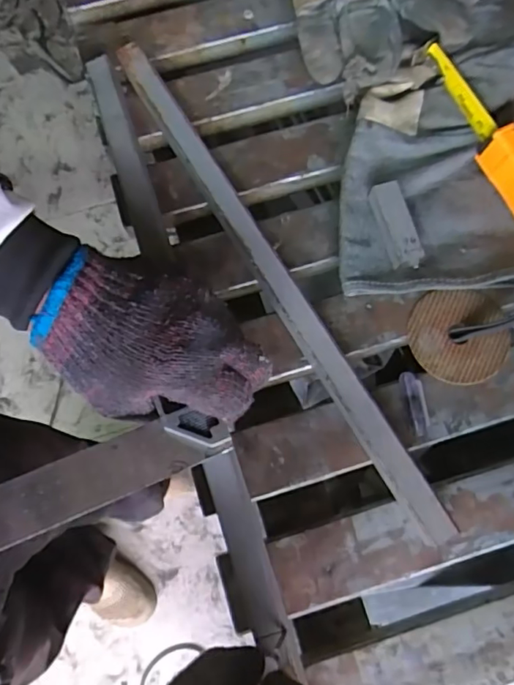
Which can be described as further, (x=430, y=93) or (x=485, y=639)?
(x=430, y=93)

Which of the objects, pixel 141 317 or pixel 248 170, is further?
pixel 248 170

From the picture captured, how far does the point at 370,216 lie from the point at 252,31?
0.211 metres

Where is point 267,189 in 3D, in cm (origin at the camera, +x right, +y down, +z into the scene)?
(0.9, -12.5, 43.1)

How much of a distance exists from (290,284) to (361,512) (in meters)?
0.164

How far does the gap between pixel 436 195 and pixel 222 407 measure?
245 mm

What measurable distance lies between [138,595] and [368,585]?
88.5 centimetres

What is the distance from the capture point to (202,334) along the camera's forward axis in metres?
0.299

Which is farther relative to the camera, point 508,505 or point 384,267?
point 384,267

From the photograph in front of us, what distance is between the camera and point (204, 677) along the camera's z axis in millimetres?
255

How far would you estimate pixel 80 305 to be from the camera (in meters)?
0.292

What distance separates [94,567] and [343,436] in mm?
768

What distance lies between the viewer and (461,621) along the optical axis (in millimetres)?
336

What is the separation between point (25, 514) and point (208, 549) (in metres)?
0.920

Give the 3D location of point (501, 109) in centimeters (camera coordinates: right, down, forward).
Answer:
(19.2, -18.3, 41.3)

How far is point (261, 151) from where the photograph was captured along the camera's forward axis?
434mm

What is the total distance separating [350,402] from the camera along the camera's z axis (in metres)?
0.356

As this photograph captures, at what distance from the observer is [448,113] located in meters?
0.418

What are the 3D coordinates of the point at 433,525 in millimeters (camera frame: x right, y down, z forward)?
(111, 115, 332)

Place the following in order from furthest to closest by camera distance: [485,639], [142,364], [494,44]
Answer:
[494,44] → [485,639] → [142,364]

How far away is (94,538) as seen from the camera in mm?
1051

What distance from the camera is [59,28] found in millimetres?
1496

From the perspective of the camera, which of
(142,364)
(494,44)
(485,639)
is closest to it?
(142,364)
